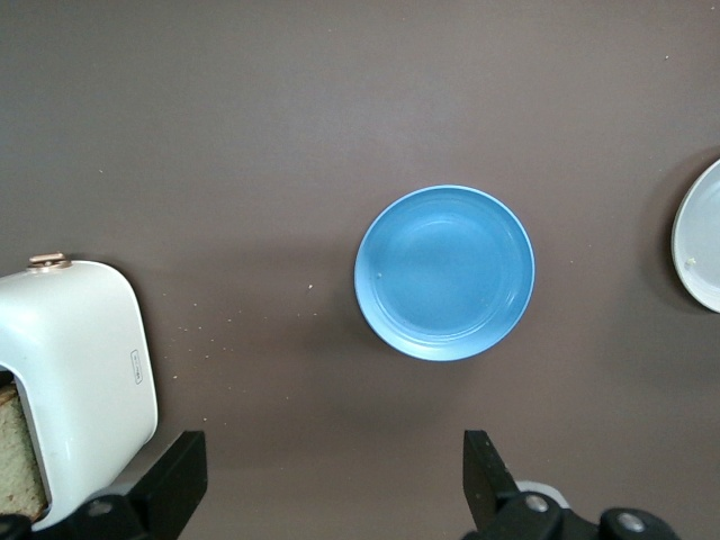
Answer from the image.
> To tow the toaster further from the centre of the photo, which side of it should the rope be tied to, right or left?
left
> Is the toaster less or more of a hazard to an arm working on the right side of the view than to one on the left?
less
